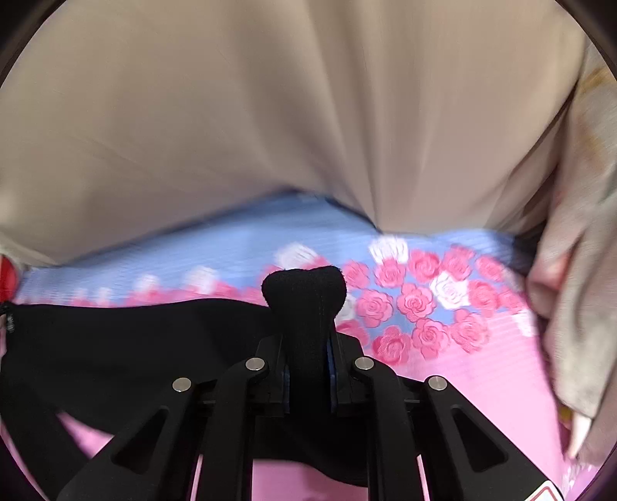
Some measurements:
distance between the surface at (140, 217) and the surface at (223, 83): 206mm.
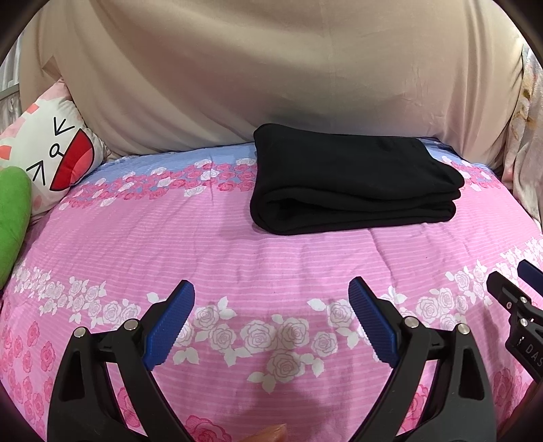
distance between the surface at (160, 115) and the surface at (322, 107): 356mm.
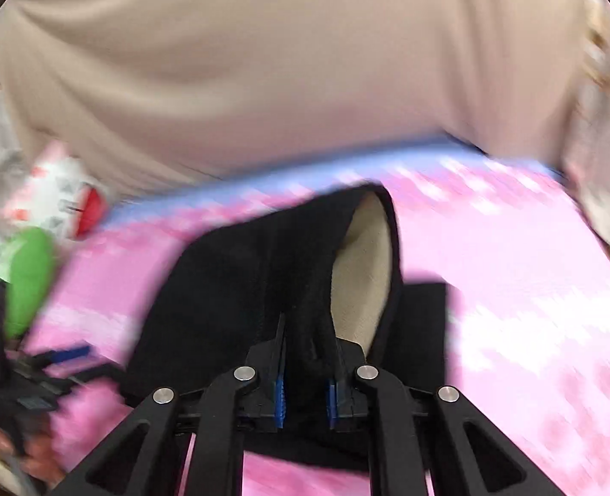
distance between the surface at (465, 306) and the surface at (197, 104): 492mm.
